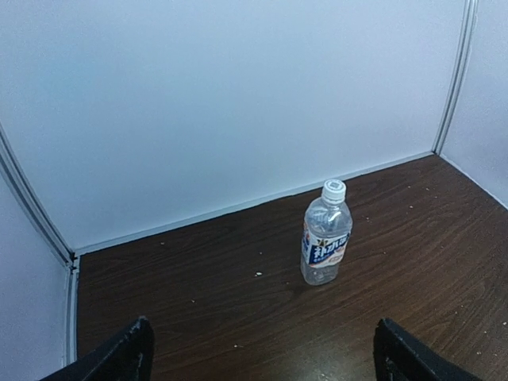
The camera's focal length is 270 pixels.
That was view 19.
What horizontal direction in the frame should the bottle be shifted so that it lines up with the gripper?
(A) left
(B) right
(A) left
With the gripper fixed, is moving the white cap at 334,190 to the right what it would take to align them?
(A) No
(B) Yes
(A) No
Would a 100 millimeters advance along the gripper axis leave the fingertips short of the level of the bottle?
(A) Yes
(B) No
(A) Yes
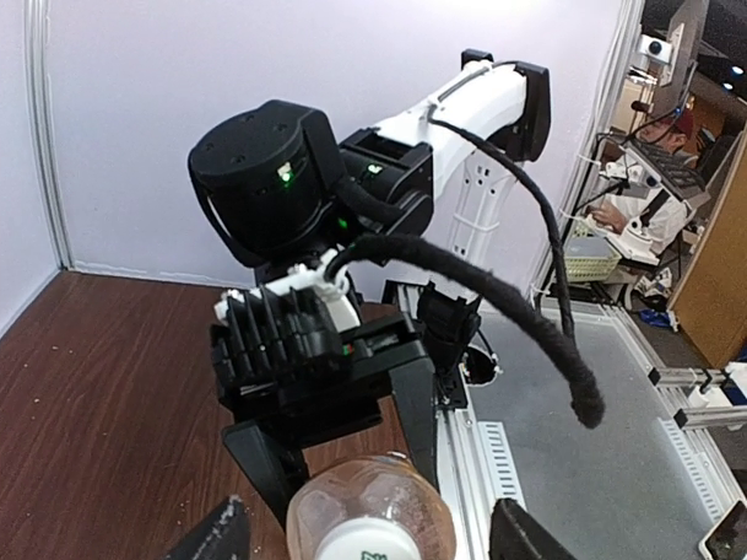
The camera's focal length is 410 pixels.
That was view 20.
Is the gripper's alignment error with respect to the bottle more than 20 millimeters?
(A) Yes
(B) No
(B) No
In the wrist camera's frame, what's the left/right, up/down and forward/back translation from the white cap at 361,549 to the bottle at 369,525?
2 millimeters to the right, 5 millimeters up, 5 millimeters forward.
